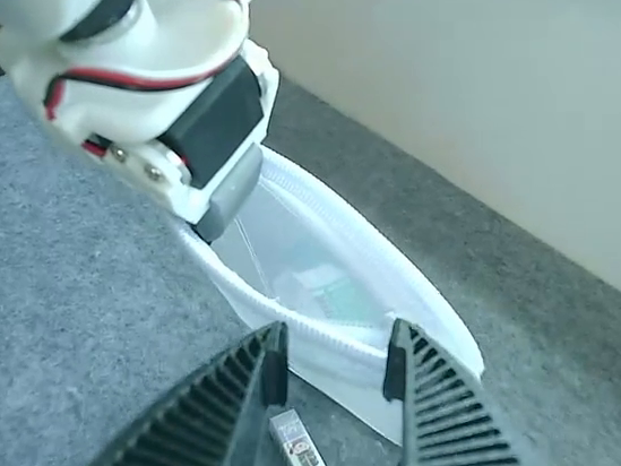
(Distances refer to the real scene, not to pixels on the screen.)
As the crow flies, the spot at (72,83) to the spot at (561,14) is 38.1 centimetres.
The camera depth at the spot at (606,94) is 38.0 centimetres.
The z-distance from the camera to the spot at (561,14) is 38.1 centimetres.
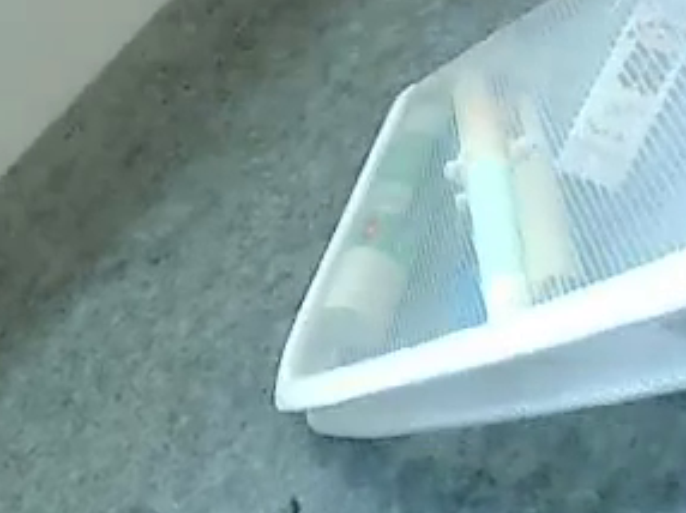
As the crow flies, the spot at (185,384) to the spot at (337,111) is 12.0 centimetres.
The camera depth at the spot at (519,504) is 28.4 centimetres.
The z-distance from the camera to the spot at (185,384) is 36.9 centimetres.
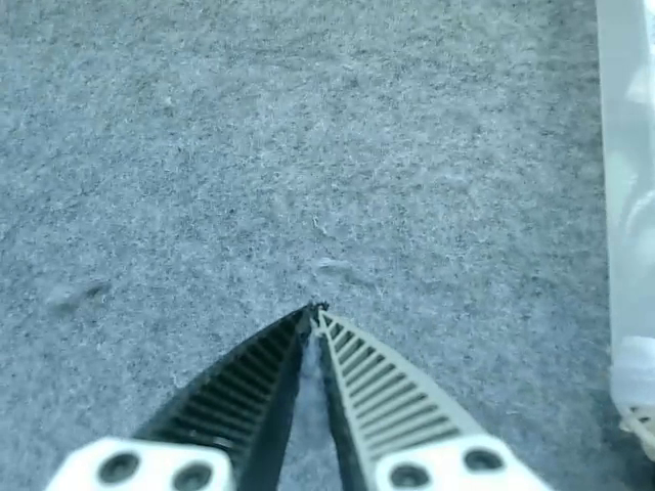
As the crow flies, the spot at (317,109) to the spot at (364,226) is 5.9 centimetres.
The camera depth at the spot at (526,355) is 15.9 centimetres.
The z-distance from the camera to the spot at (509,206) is 17.4 centimetres.
